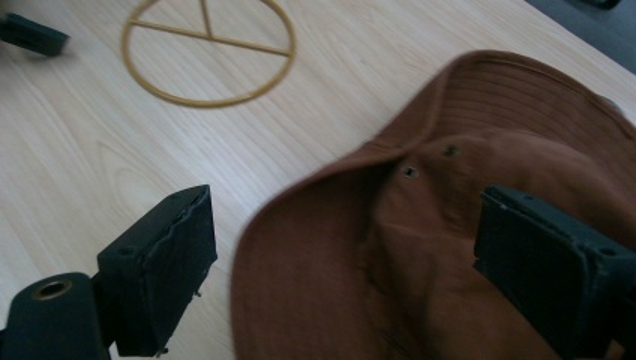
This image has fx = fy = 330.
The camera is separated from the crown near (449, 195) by 19.1 centimetres.
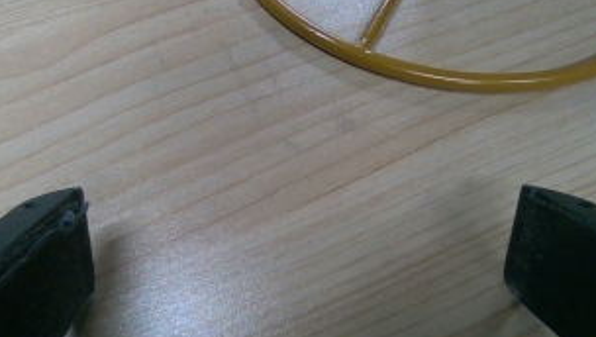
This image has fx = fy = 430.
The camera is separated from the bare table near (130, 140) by 13.2 centimetres.
